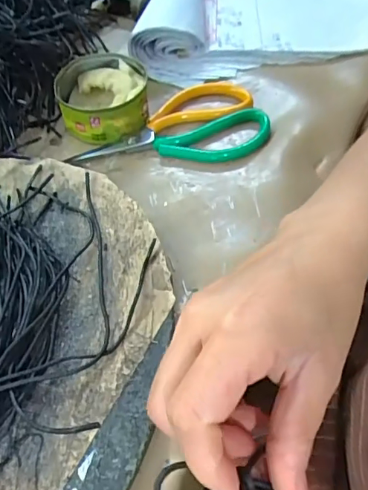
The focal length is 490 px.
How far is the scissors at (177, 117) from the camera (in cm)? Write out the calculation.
Edge pixels: (66, 162), (270, 122)
Real size across the view ≈ 18.8 cm
Apparent size = √((270 - 66)² + (162 - 122)²) = 208 px
Depth = focal length × real size / apparent size = 490 × 18.8 / 208 = 44.3 cm
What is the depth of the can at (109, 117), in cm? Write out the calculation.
Edge pixels: (55, 99), (147, 99)
Real size across the view ≈ 8.5 cm
Apparent size = 147 - 55 = 92 px
Depth = focal length × real size / apparent size = 490 × 8.5 / 92 = 45.3 cm
